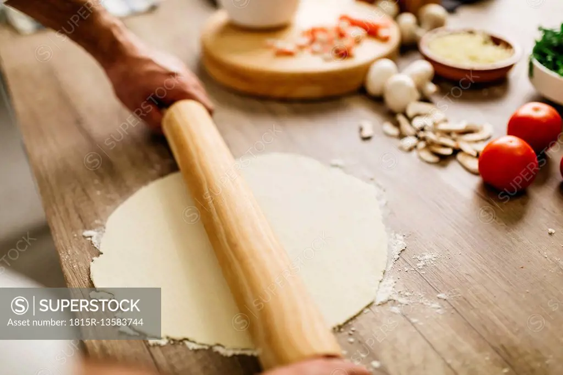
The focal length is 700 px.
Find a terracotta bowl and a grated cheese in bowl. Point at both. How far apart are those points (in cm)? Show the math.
Terracotta bowl: at (469, 69), depth ≈ 94.0 cm
Grated cheese in bowl: at (468, 48), depth ≈ 98.0 cm
Gap in the image plane ≈ 3.7 cm
Depth gap = 98.0 - 94.0 = 4.0 cm
Distance = √(gap in the image plane² + depth gap²) = √(3.7² + 4.0²) = 5.4 cm
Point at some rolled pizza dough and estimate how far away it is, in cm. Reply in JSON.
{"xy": [296, 216], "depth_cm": 76.0}
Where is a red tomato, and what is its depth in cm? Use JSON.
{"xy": [508, 164], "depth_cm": 76.7}
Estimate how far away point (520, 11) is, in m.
1.172
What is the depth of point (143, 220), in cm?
76.3
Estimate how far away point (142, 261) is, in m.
0.719
